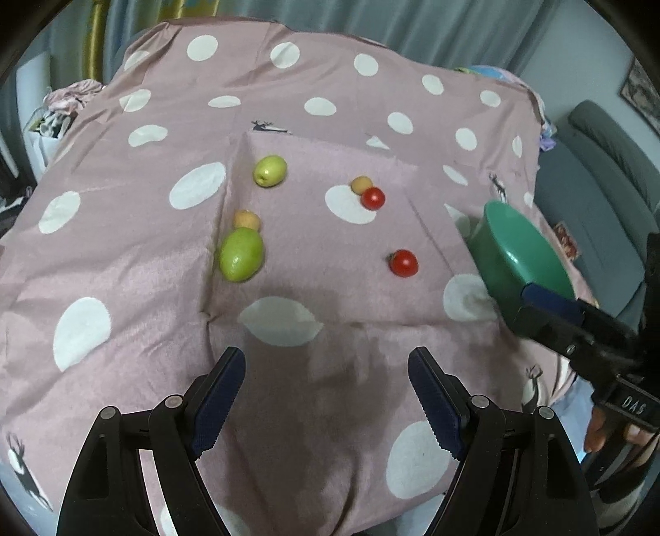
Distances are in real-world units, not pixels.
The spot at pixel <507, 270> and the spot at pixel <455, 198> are 24.2 cm apart.
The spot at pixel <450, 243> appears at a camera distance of 28.2 cm.
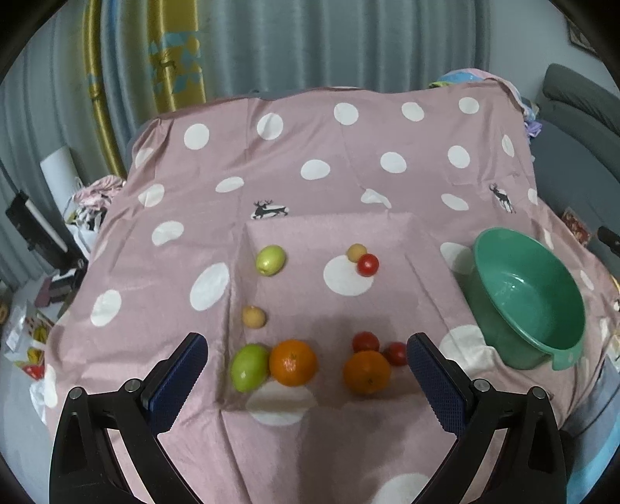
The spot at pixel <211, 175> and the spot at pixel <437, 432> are 64.7 cm apart.
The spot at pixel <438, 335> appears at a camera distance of 23.2 cm.
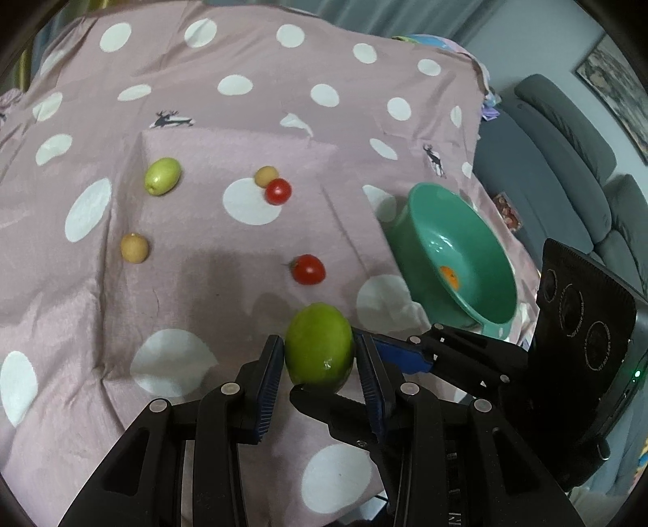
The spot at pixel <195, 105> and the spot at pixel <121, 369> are 40.1 cm apart.
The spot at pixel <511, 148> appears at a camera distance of 60.9 cm.
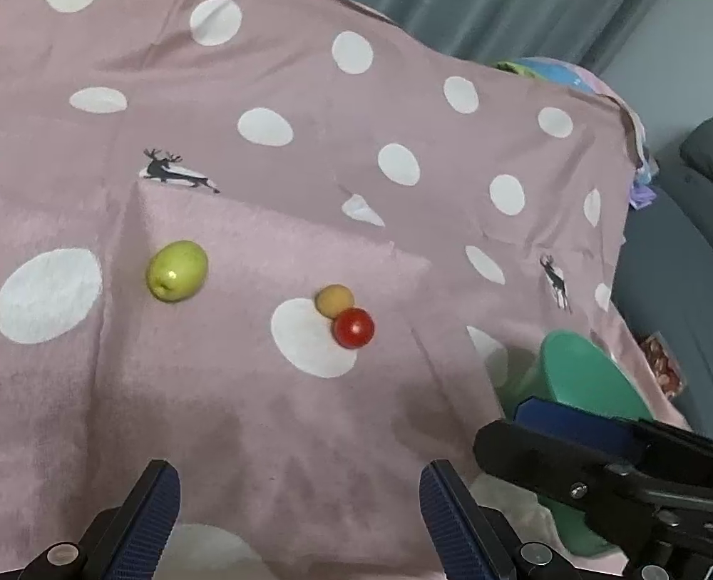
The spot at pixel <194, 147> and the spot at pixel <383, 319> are 26.3 cm apart.
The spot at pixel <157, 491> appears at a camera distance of 9.0 cm.
